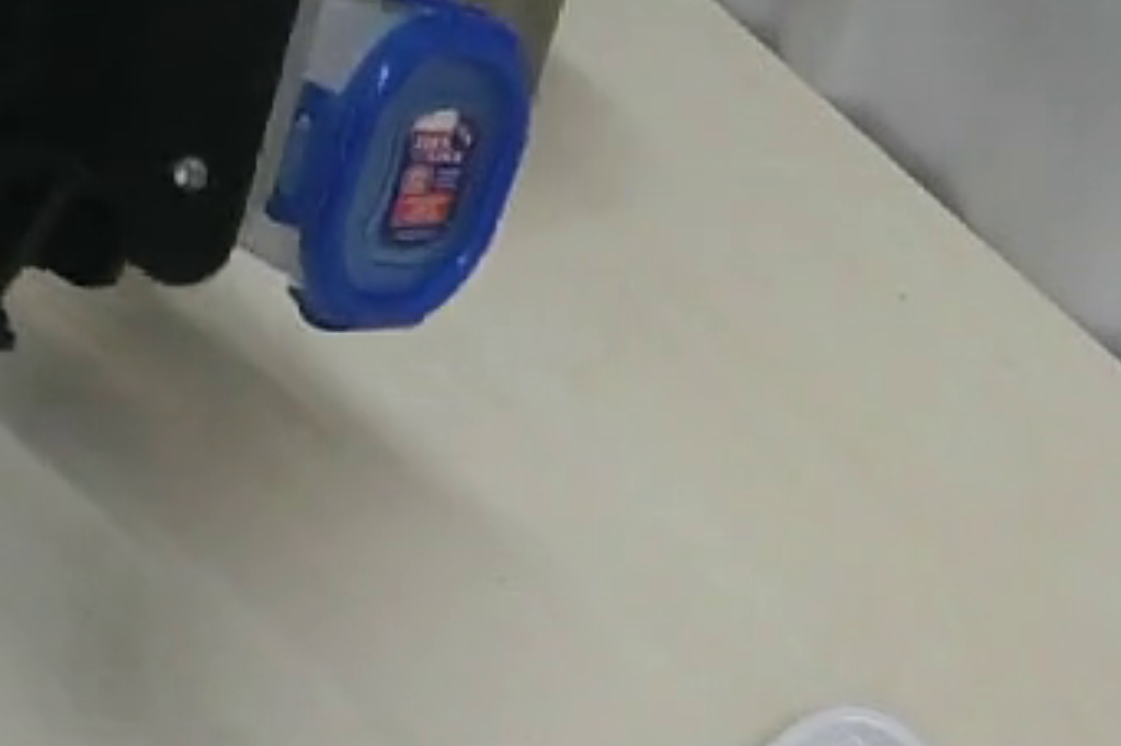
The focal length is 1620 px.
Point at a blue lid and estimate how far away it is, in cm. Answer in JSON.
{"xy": [399, 172], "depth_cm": 39.3}
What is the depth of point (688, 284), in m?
0.696
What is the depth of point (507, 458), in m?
0.619
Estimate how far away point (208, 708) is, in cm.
53.1
